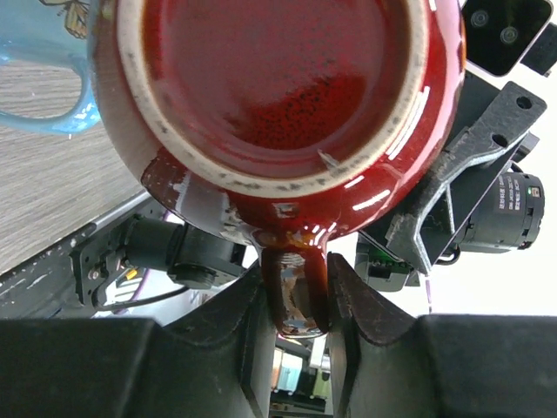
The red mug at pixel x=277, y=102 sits 6.9 centimeters from the gripper's fingertips.
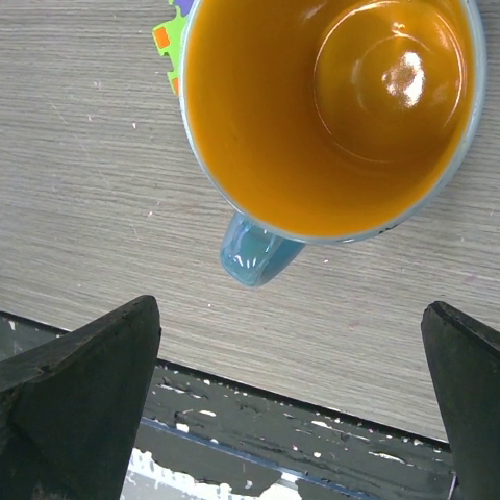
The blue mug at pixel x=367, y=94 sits 12.2 centimeters from the gripper's fingertips.
